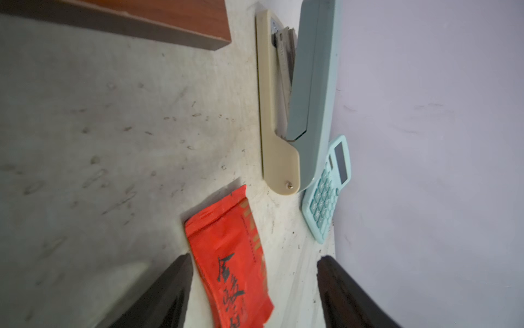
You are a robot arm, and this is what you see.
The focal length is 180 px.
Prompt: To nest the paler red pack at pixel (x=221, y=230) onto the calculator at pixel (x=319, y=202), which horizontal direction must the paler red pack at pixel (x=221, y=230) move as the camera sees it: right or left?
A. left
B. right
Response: B. right

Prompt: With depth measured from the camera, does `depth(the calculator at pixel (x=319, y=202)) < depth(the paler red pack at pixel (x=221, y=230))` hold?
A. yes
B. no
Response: B. no

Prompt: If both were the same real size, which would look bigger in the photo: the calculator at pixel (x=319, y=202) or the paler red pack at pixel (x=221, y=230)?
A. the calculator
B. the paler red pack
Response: B. the paler red pack

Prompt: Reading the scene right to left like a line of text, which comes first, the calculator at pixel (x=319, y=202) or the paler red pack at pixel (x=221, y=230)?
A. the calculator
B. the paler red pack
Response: A. the calculator

